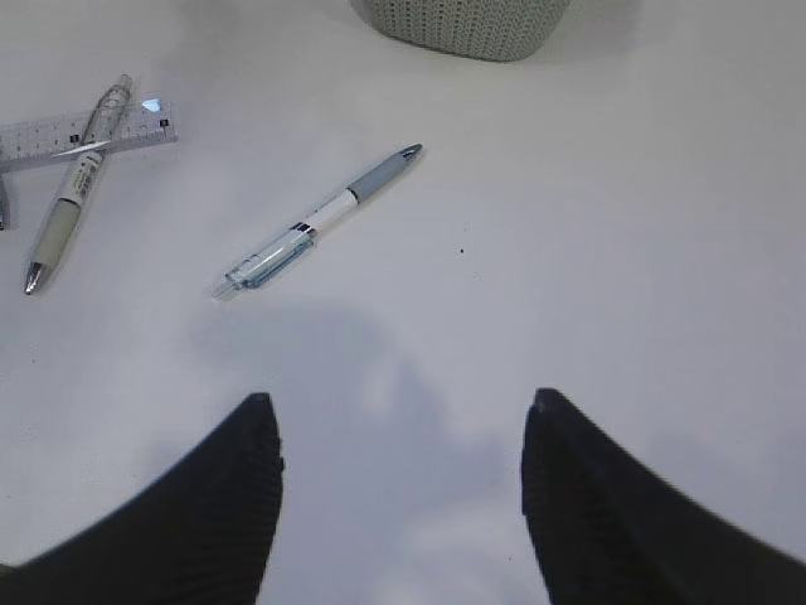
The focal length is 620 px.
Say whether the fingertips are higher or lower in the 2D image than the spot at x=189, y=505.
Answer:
Higher.
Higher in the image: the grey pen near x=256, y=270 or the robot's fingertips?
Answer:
The grey pen near x=256, y=270.
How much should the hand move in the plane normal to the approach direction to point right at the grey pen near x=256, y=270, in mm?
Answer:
Left: 72 mm / down: 58 mm.
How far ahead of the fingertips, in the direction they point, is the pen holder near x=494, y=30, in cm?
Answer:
30.7 cm.
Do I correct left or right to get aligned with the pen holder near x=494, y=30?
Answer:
Right.
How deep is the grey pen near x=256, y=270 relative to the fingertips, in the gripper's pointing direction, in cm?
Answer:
20.2 cm.
